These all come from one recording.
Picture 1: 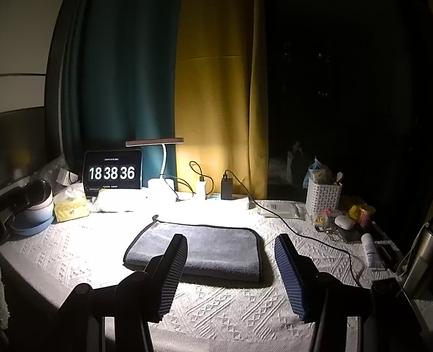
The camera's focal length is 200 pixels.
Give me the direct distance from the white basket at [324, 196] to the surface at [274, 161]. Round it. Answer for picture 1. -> About 21 cm.
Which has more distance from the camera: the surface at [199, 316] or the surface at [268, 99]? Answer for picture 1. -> I'd go with the surface at [268, 99].
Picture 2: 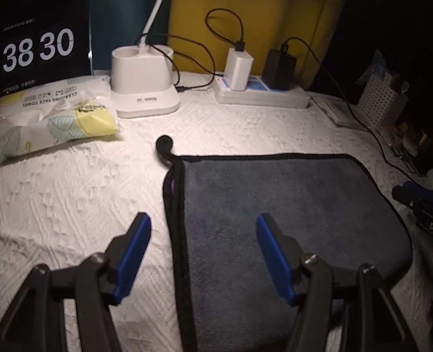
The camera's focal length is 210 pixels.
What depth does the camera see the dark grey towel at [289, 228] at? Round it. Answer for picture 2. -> The dark grey towel at [289, 228] sits about 19 cm away.
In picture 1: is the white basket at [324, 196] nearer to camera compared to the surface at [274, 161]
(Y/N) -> Y
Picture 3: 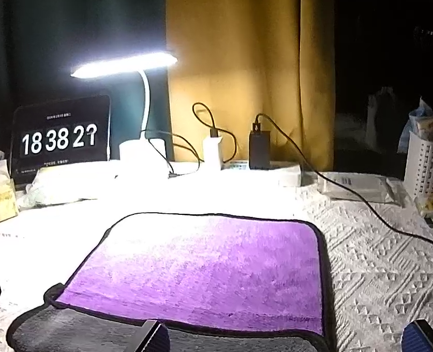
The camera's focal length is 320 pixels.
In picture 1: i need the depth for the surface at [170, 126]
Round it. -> Approximately 71 cm.
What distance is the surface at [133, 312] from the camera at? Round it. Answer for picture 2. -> About 12 cm.
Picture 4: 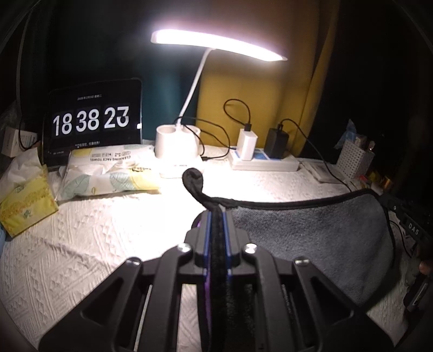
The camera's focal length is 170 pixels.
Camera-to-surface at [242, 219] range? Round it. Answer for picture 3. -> The surface at [242, 219] sits about 46 cm away.
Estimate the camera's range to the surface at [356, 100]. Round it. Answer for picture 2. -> Its depth is about 47 cm.
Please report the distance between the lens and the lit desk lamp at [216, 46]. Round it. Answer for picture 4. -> I'd say 15 cm.
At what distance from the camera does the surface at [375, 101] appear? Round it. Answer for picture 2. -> I'd estimate 39 cm.
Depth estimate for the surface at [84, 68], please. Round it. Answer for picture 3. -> That's 42 cm.
